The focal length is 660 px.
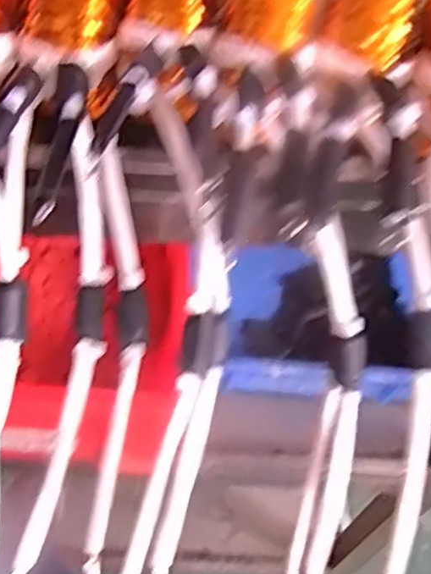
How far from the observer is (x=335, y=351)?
33.9 cm

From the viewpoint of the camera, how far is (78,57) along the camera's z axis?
34.6 cm

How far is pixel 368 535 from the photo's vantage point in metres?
0.90

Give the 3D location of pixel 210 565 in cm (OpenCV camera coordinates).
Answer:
(-1.1, 44.0, 101.9)

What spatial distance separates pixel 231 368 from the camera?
710 mm

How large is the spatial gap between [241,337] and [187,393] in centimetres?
53.5

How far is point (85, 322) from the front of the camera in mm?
338

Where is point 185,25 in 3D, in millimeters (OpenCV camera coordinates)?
(-18, -137, 357)

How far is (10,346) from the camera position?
31.0 centimetres

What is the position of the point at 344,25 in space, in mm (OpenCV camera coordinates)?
(64, -133, 360)

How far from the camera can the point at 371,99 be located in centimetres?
35.5

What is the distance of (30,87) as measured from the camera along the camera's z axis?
0.32 m

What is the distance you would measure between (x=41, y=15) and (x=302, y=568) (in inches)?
12.37

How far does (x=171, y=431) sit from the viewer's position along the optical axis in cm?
29.4
